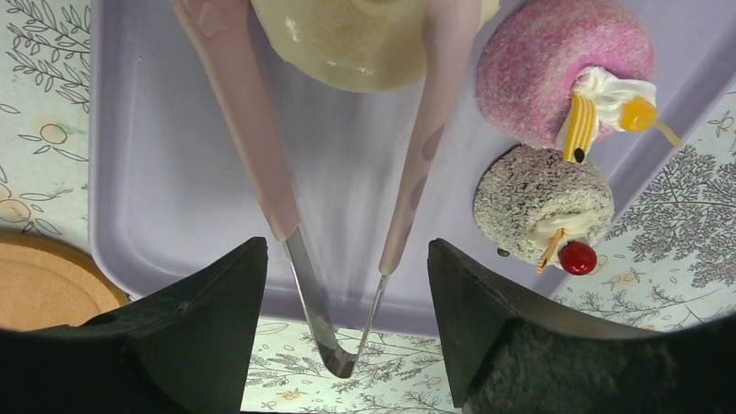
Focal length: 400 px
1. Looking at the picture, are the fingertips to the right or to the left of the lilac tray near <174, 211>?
right
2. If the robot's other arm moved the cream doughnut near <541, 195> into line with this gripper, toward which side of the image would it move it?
left
